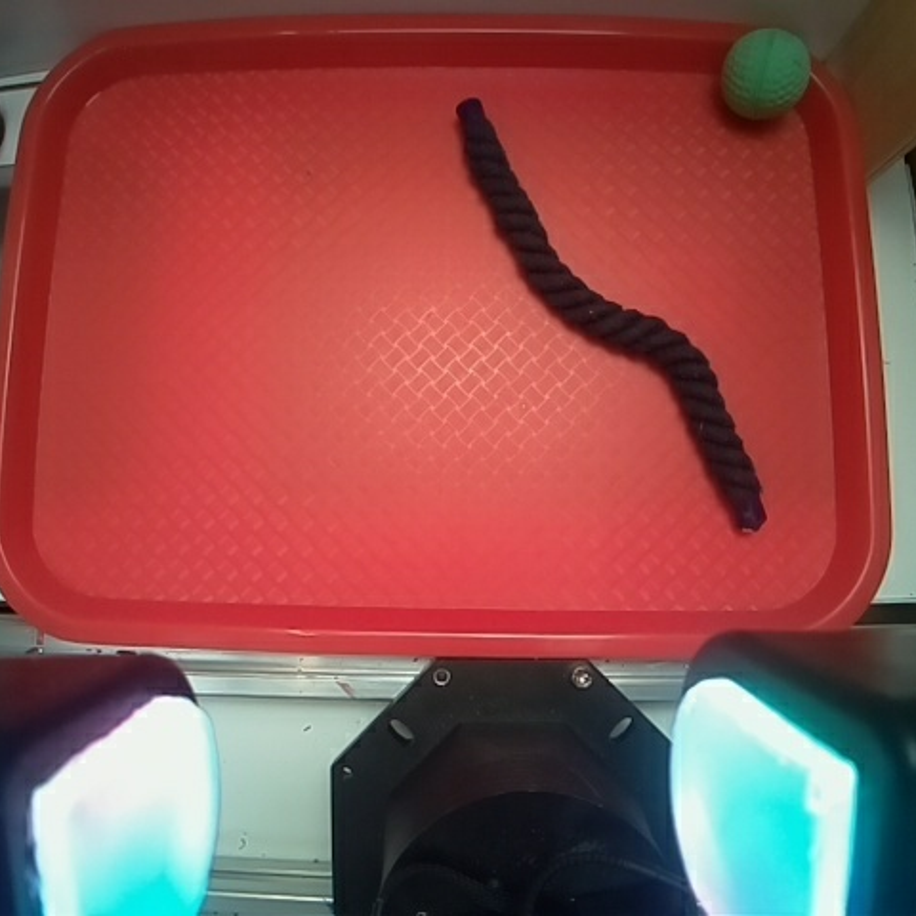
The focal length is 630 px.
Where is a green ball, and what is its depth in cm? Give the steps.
Location: (768, 73)
Opposite edges: (722, 74), (810, 74)
Apparent size = 810 − 722 = 88 px
Actual size ≈ 4.0 cm
Distance = focal length × actual size ÷ apparent size = 630 × 4.0 ÷ 88 = 28.6 cm
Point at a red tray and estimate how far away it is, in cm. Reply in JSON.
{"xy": [226, 594], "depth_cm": 28.8}
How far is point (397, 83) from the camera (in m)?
0.31
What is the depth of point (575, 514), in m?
0.28
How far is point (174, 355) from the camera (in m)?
0.30
